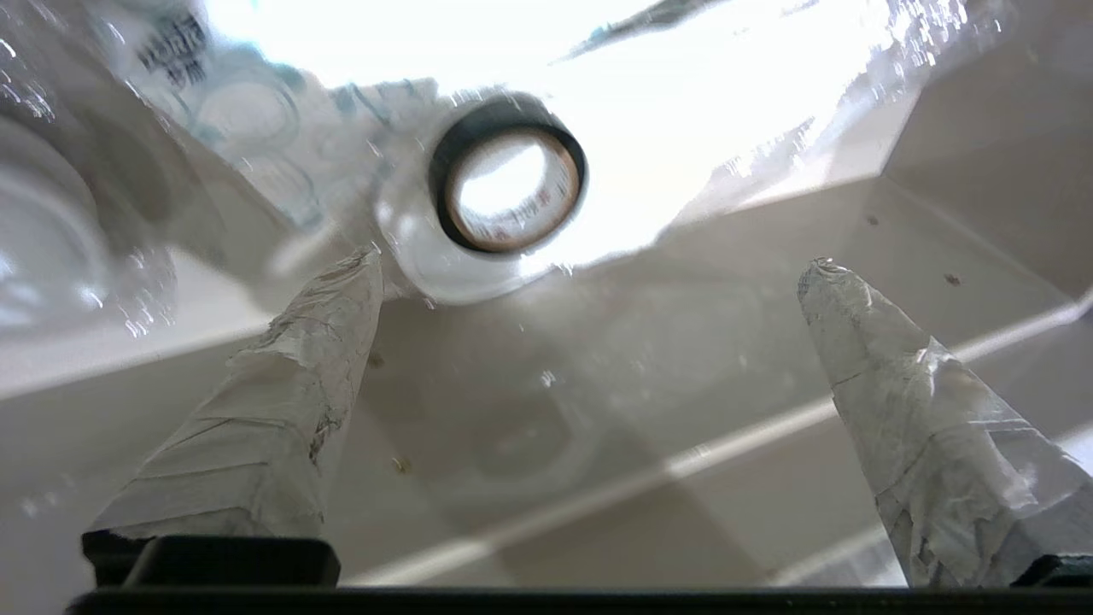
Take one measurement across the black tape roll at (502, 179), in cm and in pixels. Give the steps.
True span ≈ 6.2 cm
Endpoints: (440, 226), (567, 130)
Span in the image = √((567 − 440)² + (226 − 130)²) = 159 px
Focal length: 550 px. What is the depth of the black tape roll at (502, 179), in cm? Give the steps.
Distance from the camera = focal length × true span ÷ span in the image = 550 × 6.2 ÷ 159 = 21.4 cm
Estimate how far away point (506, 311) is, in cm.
31.4
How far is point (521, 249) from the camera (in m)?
0.239
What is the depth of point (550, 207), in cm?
23.1
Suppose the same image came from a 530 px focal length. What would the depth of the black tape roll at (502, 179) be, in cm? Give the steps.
Distance from the camera = focal length × true span ÷ span in the image = 530 × 6.2 ÷ 159 = 20.7 cm
